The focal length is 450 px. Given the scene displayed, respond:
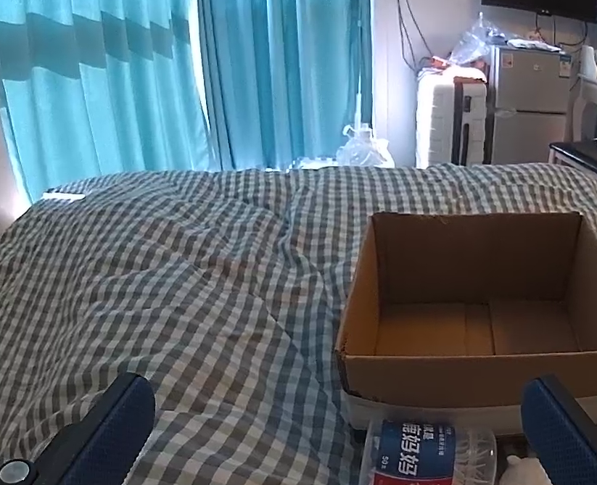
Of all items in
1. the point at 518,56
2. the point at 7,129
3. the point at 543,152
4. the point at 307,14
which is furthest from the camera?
the point at 307,14

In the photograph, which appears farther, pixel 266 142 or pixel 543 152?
pixel 266 142

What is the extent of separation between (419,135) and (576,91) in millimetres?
920

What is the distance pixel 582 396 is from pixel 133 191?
2.184 ft

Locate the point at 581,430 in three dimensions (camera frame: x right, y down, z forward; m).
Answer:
(0.056, 0.038, 0.071)

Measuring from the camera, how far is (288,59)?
7.502 feet

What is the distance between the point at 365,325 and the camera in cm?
37.6

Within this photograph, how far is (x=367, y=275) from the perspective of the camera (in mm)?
390

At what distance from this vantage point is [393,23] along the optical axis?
6.857ft

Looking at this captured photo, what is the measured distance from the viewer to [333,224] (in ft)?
2.01

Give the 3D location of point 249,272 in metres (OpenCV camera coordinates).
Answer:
(-0.057, 0.035, 0.515)

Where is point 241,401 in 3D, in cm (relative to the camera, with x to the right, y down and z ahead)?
(-4.6, 12.5, 33.7)

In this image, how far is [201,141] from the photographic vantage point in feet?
7.45

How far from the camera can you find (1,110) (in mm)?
793

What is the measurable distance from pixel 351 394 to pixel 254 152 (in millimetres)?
2334

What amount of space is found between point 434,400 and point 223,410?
0.15 metres

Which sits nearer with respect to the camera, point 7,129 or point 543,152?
point 7,129

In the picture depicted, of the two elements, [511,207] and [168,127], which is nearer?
[511,207]

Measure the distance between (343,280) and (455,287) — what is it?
0.424ft

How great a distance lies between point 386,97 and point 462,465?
7.444 feet

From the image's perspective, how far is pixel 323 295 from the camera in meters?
0.49

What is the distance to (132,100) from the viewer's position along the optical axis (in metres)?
1.52

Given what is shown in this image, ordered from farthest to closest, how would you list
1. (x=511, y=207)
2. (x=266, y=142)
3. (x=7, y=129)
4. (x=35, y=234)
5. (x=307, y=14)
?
(x=266, y=142) > (x=307, y=14) > (x=7, y=129) > (x=35, y=234) > (x=511, y=207)
